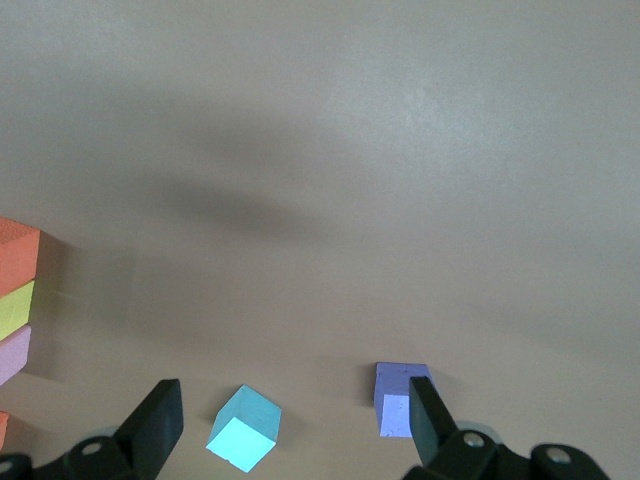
The range from the camera to the pink block located at [18, 344] is 45.5 cm.
In camera coordinates, the light blue block located at [243, 435] has a depth of 44.4 cm.
The width across the light blue block located at [243, 435] works out to 7.8 cm.
